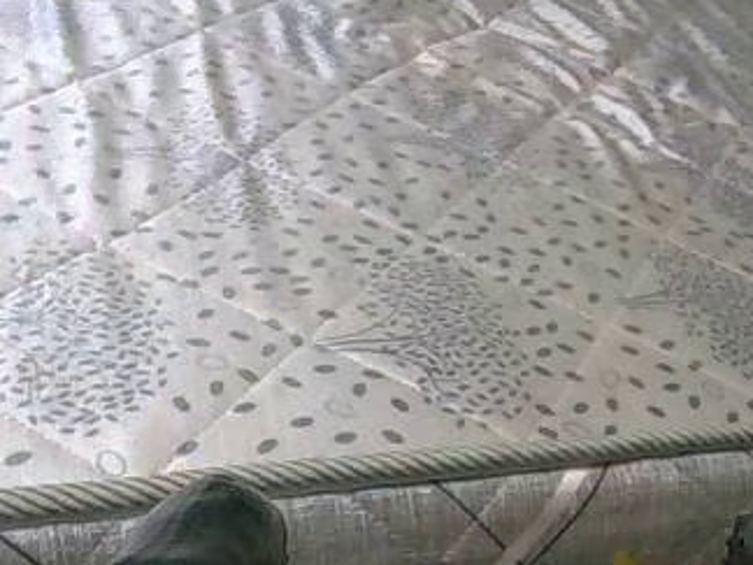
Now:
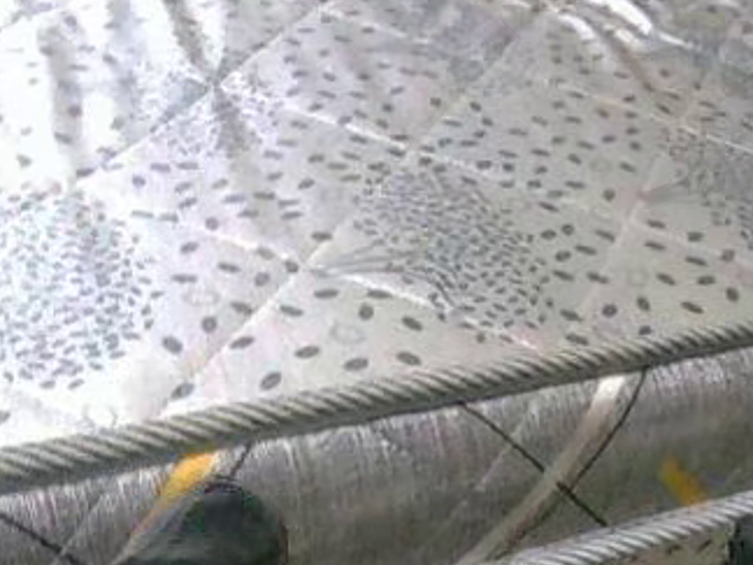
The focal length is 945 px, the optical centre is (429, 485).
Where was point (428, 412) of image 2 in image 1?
[405, 488]
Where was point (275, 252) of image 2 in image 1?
[283, 325]
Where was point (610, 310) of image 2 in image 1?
[581, 407]
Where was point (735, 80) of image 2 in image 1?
[724, 197]
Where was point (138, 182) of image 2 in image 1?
[166, 247]
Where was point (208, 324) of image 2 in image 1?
[215, 387]
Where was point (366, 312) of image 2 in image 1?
[359, 390]
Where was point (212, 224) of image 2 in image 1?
[229, 293]
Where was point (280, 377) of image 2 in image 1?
[275, 444]
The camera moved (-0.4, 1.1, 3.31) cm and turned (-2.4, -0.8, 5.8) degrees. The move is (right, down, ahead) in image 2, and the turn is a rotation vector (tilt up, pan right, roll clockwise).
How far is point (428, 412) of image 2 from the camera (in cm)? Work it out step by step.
Same point in image 1: (405, 488)
Lens distortion: small
With the camera's turn undone = (405, 488) rotated by (2.4, 0.8, -5.8) degrees = (417, 450)
Parallax in y = 450 - 412 = 38 px
Pixels from centre = 450 - 485 = -35 px
Depth = (focal length * move down - pixels from centre * move ahead) / parallax = (945 * 1.1 - (-35) * 3.31) / 38 = (1039.5 - (-115.85)) / 38 = 1155.35 / 38 = 30.4 cm
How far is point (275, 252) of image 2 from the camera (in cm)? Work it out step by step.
Same point in image 1: (283, 325)
Lens distortion: small
With the camera's turn undone = (283, 325) rotated by (2.4, 0.8, -5.8) degrees = (278, 299)
Parallax in y = 299 - 252 = 47 px
Pixels from centre = 299 - 485 = -186 px
Depth = (focal length * move down - pixels from centre * move ahead) / parallax = (945 * 1.1 - (-186) * 3.31) / 47 = (1039.5 - (-615.66)) / 47 = 1655.16 / 47 = 35.2 cm
